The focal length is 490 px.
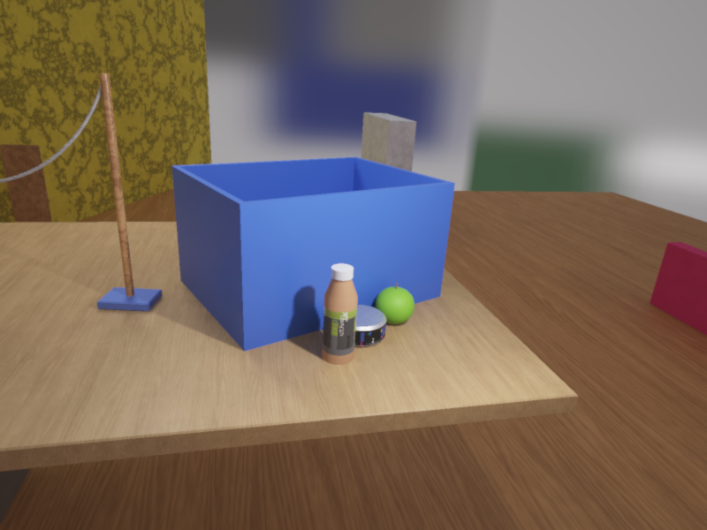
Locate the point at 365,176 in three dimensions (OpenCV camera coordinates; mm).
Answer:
(26, -191, 1045)

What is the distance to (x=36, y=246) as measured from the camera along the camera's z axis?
106.8 cm

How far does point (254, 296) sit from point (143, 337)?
0.190 metres

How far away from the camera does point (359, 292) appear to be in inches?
31.68

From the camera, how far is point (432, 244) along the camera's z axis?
87.1 cm

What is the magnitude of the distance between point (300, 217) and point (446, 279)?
1.421 ft

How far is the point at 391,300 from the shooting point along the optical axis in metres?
0.784

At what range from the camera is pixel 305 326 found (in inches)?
29.95

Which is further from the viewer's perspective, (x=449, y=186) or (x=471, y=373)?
(x=449, y=186)

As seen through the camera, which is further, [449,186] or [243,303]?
[449,186]

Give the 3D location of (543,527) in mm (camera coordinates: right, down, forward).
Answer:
(541, 751, 1385)

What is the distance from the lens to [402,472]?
155.4 centimetres

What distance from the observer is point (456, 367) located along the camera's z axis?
2.299 ft

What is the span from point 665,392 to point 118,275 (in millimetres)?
2164

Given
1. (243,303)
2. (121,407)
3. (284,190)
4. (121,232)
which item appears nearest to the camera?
(121,407)

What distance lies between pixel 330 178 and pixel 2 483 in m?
1.223

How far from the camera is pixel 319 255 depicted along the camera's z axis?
2.403 ft

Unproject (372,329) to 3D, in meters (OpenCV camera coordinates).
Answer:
(0.028, 0.097, 0.727)

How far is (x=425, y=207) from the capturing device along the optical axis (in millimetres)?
830

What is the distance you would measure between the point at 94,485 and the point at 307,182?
3.759 ft

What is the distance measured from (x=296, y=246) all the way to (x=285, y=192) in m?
0.319

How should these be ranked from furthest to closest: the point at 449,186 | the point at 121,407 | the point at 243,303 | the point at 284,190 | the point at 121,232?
the point at 284,190 > the point at 449,186 > the point at 121,232 > the point at 243,303 > the point at 121,407

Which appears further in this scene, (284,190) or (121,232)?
(284,190)
